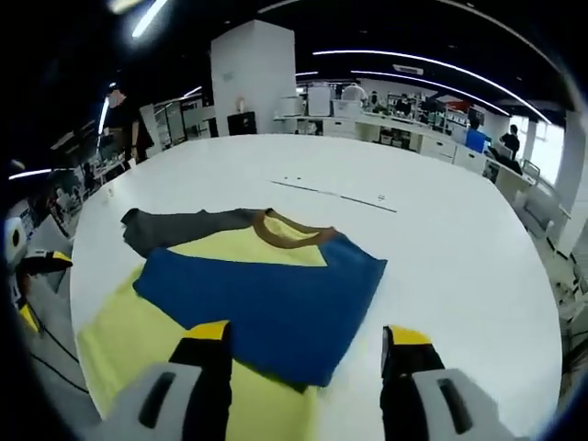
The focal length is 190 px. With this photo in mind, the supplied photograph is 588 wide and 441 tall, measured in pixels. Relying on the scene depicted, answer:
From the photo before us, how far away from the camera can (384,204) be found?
36.3 cm

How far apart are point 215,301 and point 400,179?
51.2 cm

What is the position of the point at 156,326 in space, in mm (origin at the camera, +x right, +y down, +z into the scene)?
(-178, 109, 166)

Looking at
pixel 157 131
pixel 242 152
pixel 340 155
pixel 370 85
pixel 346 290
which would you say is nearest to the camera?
pixel 346 290

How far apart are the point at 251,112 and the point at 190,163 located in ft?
6.34

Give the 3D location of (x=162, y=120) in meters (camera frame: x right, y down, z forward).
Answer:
(-4.044, -3.316, 3.687)

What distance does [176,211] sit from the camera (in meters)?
0.38

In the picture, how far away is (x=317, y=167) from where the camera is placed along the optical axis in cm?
53.0

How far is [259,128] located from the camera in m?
2.34

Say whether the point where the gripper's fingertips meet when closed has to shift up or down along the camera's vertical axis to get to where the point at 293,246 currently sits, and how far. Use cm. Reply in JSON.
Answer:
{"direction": "up", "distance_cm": 4.1}

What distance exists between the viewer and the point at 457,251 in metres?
0.25

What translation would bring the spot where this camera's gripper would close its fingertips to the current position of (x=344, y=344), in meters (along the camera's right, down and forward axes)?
(0.026, 0.044, 0.031)

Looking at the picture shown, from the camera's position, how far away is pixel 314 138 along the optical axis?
90.2cm

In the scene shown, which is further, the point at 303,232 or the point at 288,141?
the point at 288,141

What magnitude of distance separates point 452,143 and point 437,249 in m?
2.04

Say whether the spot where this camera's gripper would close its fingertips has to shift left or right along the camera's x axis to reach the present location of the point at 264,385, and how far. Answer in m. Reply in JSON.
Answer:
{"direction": "left", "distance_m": 0.046}

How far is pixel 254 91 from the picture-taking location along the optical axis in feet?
6.74

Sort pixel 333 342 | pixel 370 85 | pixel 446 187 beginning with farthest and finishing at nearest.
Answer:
1. pixel 370 85
2. pixel 446 187
3. pixel 333 342

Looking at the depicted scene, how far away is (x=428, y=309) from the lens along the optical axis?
183 mm

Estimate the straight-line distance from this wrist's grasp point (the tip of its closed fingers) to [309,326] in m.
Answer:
0.06

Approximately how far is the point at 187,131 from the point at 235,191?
5809mm

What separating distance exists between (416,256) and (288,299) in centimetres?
19.2

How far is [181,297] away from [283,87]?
3.20 meters

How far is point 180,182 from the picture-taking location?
20.92 inches

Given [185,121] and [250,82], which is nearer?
[250,82]

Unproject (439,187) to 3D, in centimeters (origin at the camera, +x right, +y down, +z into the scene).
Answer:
(38.6, -13.9, 44.3)
